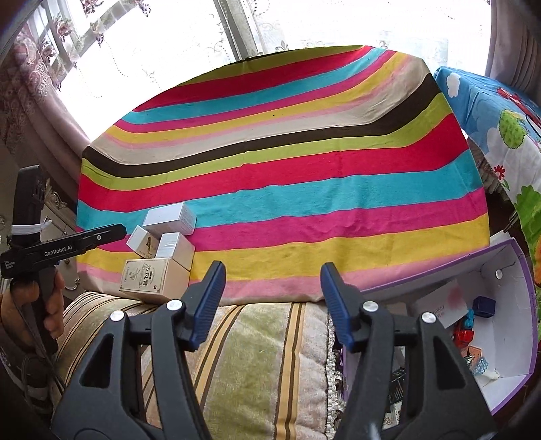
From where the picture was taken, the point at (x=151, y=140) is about 52cm away.
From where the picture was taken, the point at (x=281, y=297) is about 22cm away.
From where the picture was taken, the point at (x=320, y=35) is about 44cm away.
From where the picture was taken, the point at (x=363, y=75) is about 40cm away.
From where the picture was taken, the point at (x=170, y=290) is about 22cm away.
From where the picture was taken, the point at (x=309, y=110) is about 45cm away.
